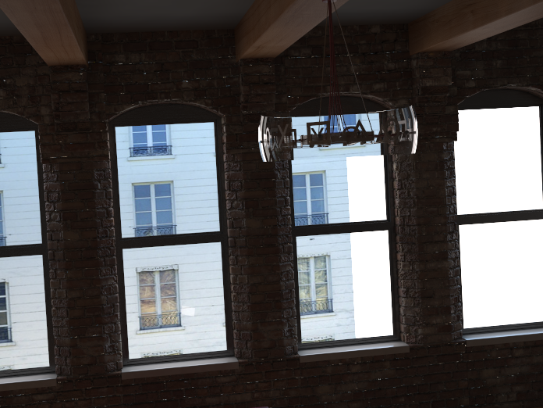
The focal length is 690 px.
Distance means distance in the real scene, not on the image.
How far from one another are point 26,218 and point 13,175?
36 cm

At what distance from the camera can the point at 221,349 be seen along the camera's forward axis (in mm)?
5858

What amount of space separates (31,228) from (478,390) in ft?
13.2

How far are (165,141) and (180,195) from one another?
1.55 ft

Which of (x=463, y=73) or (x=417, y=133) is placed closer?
(x=417, y=133)

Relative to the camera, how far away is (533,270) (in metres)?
6.38

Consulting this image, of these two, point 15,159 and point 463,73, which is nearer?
point 15,159

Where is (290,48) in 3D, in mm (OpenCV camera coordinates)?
(155, -1265, 5631)

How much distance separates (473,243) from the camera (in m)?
6.26

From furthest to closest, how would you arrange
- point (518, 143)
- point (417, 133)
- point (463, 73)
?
point (518, 143)
point (463, 73)
point (417, 133)

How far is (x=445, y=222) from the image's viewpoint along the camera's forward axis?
6.01 metres

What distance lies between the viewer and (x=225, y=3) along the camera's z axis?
15.1 feet

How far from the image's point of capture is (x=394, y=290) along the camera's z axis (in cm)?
612

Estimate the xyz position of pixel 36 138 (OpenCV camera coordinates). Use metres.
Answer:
(-1.91, -0.53, 5.48)

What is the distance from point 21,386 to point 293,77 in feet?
10.8

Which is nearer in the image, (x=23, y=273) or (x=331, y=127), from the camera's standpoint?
(x=331, y=127)

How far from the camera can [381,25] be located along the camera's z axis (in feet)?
18.9

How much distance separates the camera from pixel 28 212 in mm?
5511

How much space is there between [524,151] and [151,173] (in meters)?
3.32

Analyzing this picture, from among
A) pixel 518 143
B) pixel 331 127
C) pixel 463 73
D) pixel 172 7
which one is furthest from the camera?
pixel 518 143

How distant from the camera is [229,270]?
581 centimetres

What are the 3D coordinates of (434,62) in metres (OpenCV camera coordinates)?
(1.33, -1.15, 5.70)

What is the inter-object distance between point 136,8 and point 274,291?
2.53 meters
